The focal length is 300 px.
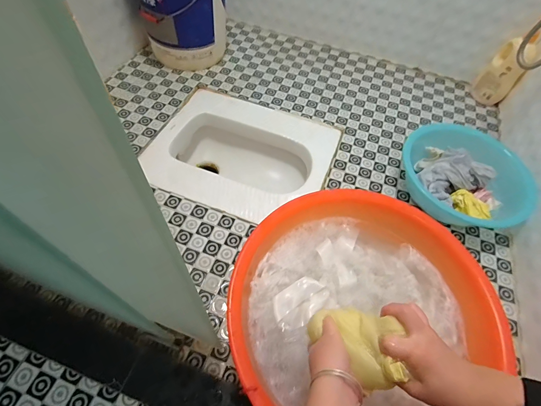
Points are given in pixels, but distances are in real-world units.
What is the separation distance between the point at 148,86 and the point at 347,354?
3.204ft

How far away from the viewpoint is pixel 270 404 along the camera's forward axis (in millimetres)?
422

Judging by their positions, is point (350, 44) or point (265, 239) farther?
point (350, 44)

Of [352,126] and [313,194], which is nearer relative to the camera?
[313,194]

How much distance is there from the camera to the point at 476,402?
32.2 cm

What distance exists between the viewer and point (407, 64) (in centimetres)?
107.6

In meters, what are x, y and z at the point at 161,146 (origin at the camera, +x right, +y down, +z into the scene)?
(-0.312, -0.161, 0.847)

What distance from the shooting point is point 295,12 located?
1.095 meters

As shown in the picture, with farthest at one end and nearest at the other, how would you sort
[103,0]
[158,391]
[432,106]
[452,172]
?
1. [432,106]
2. [103,0]
3. [452,172]
4. [158,391]

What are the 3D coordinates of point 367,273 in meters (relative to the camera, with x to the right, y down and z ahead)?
(0.197, 0.144, 0.599)

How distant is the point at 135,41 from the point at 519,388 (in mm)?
1259

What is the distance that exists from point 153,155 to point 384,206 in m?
0.617

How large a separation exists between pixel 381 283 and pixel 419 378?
10.05 inches

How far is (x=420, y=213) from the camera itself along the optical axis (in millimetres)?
612

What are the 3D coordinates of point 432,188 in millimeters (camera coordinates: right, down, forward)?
(412, -38, 754)

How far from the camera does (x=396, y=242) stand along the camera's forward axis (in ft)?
2.167

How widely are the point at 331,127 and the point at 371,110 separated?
0.547 feet

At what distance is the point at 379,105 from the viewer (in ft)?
3.294

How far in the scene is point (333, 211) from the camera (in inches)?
25.45

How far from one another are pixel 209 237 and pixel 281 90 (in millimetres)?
595

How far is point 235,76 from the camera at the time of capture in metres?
1.034

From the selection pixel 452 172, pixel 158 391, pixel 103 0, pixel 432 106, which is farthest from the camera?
pixel 432 106

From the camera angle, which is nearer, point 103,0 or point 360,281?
point 360,281
